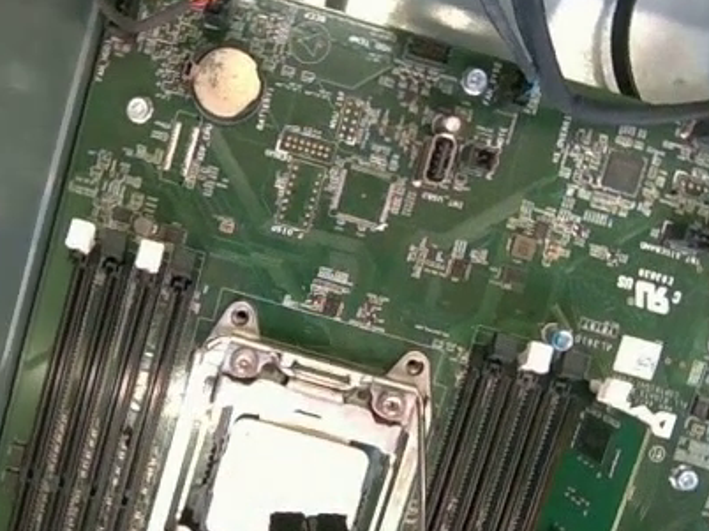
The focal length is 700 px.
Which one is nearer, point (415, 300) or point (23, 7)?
point (23, 7)

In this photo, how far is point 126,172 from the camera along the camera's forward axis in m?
0.206

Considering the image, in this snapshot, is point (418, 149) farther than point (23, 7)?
Yes

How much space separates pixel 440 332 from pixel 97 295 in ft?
0.346

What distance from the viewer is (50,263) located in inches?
8.06

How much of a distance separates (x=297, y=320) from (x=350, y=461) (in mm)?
45

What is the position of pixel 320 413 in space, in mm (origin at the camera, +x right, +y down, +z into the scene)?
(-11, 44, 210)

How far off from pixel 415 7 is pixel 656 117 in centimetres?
7.9

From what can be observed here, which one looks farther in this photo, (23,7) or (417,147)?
(417,147)

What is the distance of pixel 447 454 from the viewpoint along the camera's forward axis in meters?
0.218

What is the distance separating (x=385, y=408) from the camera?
0.212m

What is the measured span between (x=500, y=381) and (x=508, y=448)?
22 millimetres

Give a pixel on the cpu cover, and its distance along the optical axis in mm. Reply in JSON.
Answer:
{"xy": [318, 374], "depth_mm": 210}

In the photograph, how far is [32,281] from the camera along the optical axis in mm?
202

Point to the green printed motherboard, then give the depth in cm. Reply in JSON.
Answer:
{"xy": [362, 258], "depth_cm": 21.6}

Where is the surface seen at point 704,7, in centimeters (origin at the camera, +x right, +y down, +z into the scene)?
(11.0, -8.2, 23.6)

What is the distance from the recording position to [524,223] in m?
0.221

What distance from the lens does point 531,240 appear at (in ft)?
0.718

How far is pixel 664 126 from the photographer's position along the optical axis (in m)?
0.224
